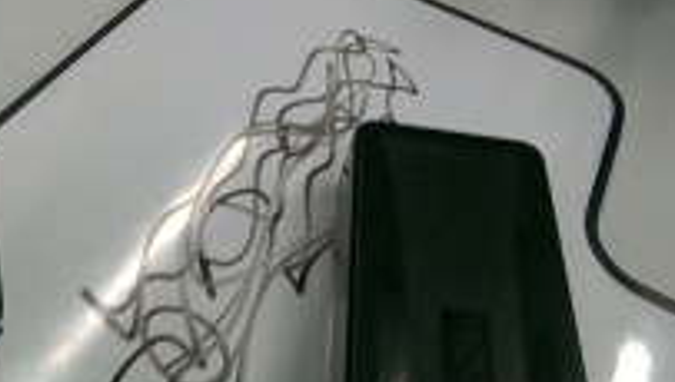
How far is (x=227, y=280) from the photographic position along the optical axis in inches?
7.04

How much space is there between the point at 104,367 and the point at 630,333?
0.13m

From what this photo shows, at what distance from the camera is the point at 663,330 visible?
0.19 meters

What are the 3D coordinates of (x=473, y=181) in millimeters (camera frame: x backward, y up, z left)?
(-174, 3, -32)

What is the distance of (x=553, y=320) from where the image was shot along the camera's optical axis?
15.6cm

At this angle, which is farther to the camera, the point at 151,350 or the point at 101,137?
the point at 101,137

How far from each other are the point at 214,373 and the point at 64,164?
72mm

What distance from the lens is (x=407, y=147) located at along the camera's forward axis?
0.580ft

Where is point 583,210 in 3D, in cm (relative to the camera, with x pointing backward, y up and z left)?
(-21.5, -0.5, -7.0)

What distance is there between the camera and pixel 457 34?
25.5 cm

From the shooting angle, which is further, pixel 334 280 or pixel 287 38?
pixel 287 38

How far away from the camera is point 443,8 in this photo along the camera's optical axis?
0.26 meters

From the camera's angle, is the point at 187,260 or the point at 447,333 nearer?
the point at 447,333

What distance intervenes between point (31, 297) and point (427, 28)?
0.16 meters

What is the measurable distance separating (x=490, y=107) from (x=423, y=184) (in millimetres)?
74

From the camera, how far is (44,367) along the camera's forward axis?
15.7cm

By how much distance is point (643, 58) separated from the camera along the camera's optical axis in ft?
0.89

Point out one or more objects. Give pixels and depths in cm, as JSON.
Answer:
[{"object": "black eraser block", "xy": [457, 347], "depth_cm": 14.7}, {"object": "scribble", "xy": [261, 217], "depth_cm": 19.2}]
